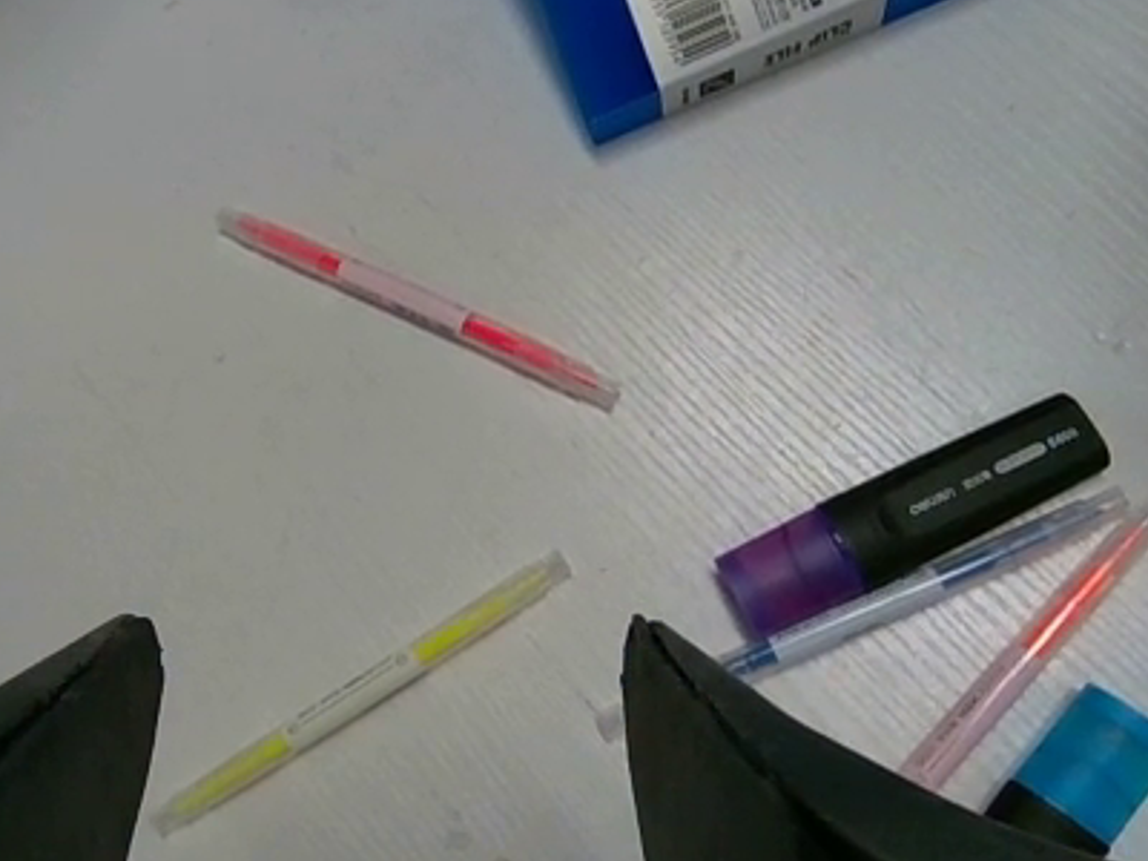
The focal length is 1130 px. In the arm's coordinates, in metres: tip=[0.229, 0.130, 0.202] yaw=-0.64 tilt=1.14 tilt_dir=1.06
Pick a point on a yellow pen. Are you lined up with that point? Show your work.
Yellow pen: at (529, 584)
Spot straight below the gripper: (581, 725)
Offset right in the picture ≈ -0.015 m
Offset up in the picture ≈ 0.042 m
Picture right, in the arm's axes = (cos(yaw), sin(yaw)) = (cos(-0.64), sin(-0.64)) = (0.802, -0.597)
Picture up, in the arm's axes = (-sin(yaw), cos(yaw)) = (0.597, 0.802)
Move = offset right × picture right + offset up × picture up = -0.015 × (0.802, -0.597) + 0.042 × (0.597, 0.802) = (0.013, 0.043) m
Target = tip + move = (0.229, 0.130) + (0.013, 0.043) = (0.242, 0.173) m
Distance to move = √(0.013² + 0.043²) = 0.045 m
Lined up (within 0.02 m)? 0.045 ≥ 0.02, so no
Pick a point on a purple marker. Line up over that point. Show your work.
Purple marker: at (859, 540)
Spot straight below the gripper: (581, 725)
Offset right in the picture ≈ 0.078 m
Offset up in the picture ≈ 0.048 m
Picture right, in the arm's axes = (cos(yaw), sin(yaw)) = (cos(-0.64), sin(-0.64)) = (0.802, -0.597)
Picture up, in the arm's axes = (-sin(yaw), cos(yaw)) = (0.597, 0.802)
Move = offset right × picture right + offset up × picture up = 0.078 × (0.802, -0.597) + 0.048 × (0.597, 0.802) = (0.091, -0.008) m
Target = tip + move = (0.229, 0.130) + (0.091, -0.008) = (0.320, 0.122) m
Distance to move = √(0.091² + (-0.008)²) = 0.091 m
Lined up to begin with (within 0.02 m)? 0.091 ≥ 0.02, so no
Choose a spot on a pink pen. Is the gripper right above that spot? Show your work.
Pink pen: at (357, 276)
Spot straight below the gripper: (581, 725)
Offset right in the picture ≈ -0.071 m
Offset up in the picture ≈ 0.146 m
Picture right, in the arm's axes = (cos(yaw), sin(yaw)) = (cos(-0.64), sin(-0.64)) = (0.802, -0.597)
Picture up, in the arm's axes = (-sin(yaw), cos(yaw)) = (0.597, 0.802)
Move = offset right × picture right + offset up × picture up = -0.071 × (0.802, -0.597) + 0.146 × (0.597, 0.802) = (0.030, 0.159) m
Target = tip + move = (0.229, 0.130) + (0.030, 0.159) = (0.259, 0.289) m
Distance to move = √(0.030² + 0.159²) = 0.162 m
Lined up (within 0.02 m)? 0.162 ≥ 0.02, so no
